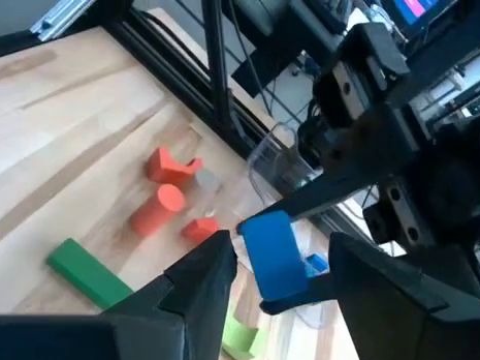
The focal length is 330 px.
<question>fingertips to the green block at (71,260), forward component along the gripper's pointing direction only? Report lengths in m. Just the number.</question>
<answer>0.141</answer>
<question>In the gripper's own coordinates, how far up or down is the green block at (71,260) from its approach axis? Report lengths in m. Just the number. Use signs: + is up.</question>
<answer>-0.097</answer>
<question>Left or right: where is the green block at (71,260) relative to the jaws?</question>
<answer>left</answer>
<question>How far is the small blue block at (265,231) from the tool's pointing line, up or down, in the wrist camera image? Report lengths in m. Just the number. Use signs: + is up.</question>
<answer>+0.005</answer>
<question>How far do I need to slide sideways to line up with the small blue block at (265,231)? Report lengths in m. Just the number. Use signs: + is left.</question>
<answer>+0.006</answer>
